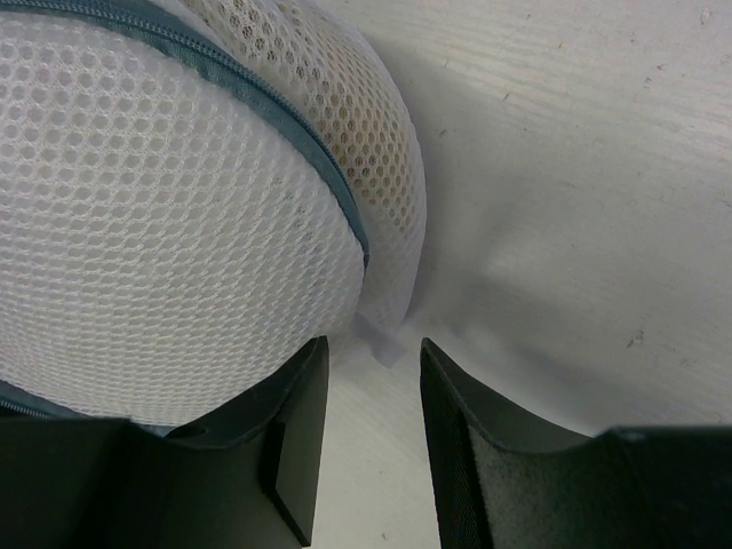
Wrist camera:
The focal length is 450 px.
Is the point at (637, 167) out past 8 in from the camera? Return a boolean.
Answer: false
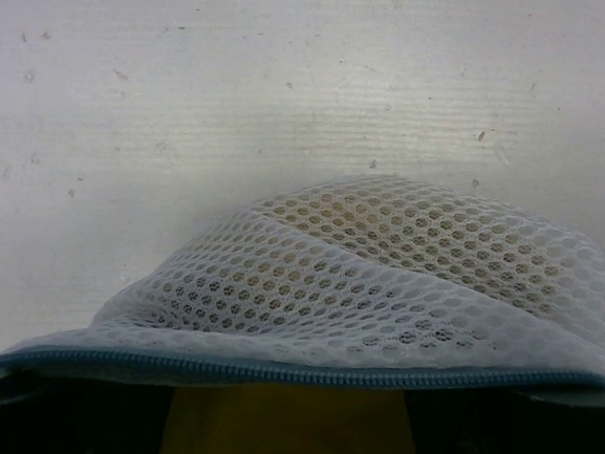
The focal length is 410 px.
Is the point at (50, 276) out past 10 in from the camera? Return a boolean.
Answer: false
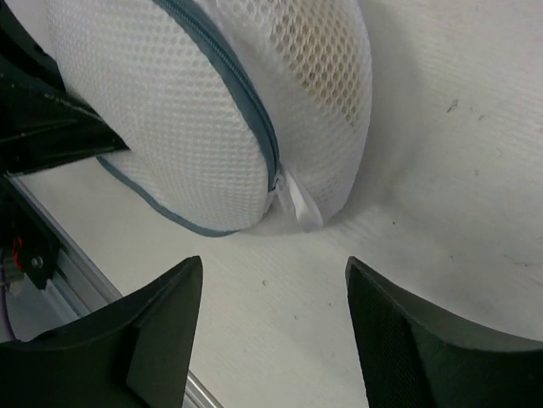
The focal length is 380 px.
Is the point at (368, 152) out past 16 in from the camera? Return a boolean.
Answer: false
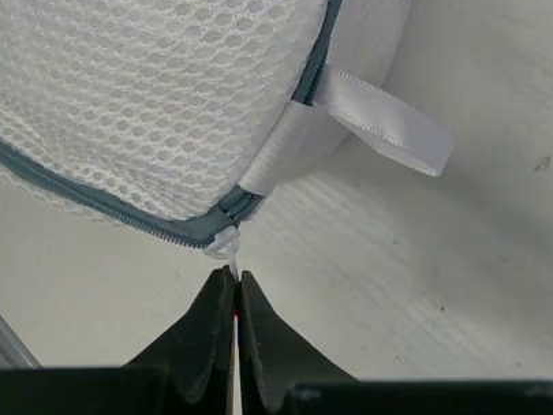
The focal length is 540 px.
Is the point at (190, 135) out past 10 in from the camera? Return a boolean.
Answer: false
